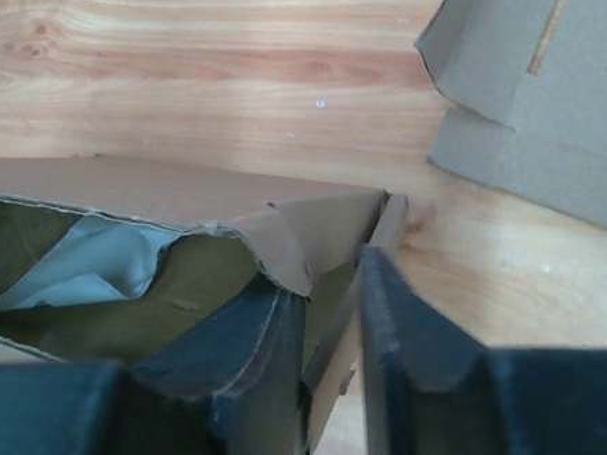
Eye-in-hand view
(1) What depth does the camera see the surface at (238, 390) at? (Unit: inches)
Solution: 3 in.
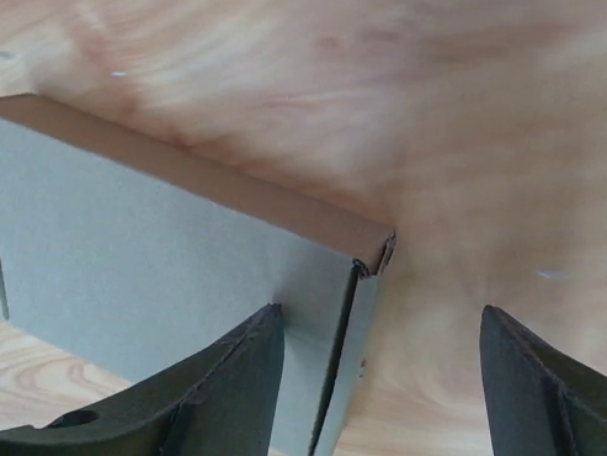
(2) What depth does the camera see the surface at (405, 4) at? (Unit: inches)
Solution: 5 in.
